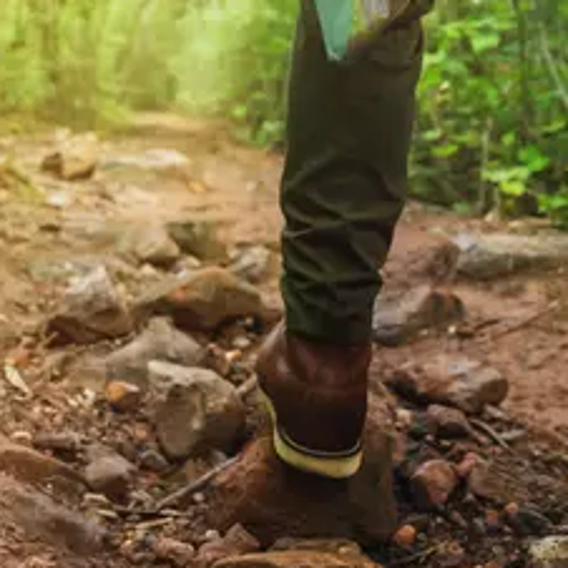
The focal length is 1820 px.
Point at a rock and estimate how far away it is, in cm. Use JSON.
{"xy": [310, 496], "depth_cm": 174.5}
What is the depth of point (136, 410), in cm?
206.8
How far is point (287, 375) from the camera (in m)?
1.723
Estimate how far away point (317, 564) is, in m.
1.614
